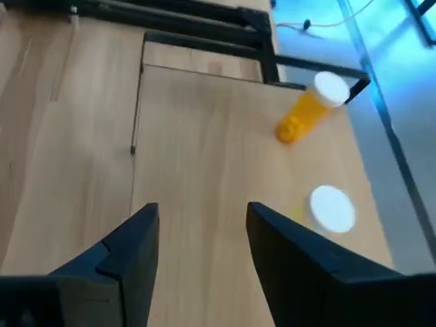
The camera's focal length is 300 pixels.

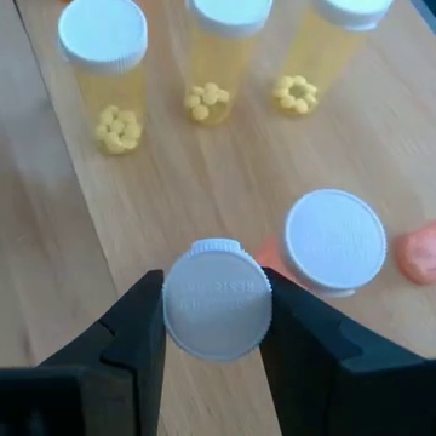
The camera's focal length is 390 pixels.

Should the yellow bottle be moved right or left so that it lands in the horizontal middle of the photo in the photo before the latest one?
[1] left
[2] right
[1]
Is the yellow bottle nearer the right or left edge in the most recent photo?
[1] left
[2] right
[1]
